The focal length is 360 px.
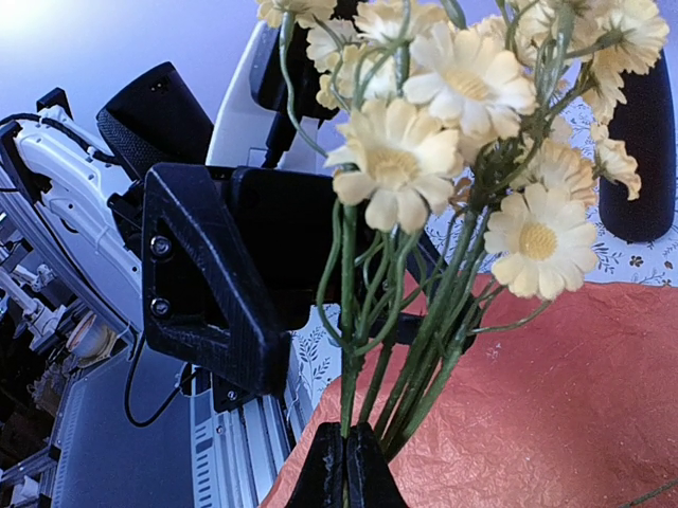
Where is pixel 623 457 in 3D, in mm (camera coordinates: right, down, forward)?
(215, 156, 183)

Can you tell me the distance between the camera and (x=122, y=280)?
0.60m

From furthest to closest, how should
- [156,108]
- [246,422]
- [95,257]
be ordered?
[95,257], [246,422], [156,108]

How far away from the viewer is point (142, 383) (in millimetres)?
523

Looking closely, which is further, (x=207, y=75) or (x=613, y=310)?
(x=207, y=75)

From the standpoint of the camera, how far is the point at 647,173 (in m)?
0.26

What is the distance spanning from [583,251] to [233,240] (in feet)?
0.28

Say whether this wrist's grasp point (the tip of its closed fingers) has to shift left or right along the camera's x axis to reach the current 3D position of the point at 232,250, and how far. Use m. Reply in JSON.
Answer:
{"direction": "left", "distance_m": 0.028}

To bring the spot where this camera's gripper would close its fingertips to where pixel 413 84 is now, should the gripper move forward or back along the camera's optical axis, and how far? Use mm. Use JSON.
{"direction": "back", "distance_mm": 38}

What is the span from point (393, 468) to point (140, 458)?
0.37 meters

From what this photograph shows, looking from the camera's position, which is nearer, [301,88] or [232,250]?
[232,250]

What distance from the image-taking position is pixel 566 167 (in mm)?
71

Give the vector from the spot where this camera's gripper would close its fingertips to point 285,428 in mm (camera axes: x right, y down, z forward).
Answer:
(-61, 140, 266)

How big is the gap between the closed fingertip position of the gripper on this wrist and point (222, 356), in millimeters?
41

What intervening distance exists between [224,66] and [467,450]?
0.60m

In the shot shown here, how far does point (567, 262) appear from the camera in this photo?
0.07 meters

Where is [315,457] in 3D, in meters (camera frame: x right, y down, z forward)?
(-0.006, 0.047, 0.073)

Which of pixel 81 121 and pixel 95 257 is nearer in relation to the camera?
pixel 81 121

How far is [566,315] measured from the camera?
0.30m

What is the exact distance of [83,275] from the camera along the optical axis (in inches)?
22.48

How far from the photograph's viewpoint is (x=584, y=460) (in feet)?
0.66

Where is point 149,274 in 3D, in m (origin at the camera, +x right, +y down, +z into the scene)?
(-0.063, 0.007, 0.108)

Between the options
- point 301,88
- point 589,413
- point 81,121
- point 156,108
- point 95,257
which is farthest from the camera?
point 95,257

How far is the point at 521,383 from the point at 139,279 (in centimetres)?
41.3

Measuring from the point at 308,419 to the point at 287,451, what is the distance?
4.2 centimetres

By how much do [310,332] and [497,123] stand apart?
425 millimetres

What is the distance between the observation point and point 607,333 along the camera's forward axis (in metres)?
0.26
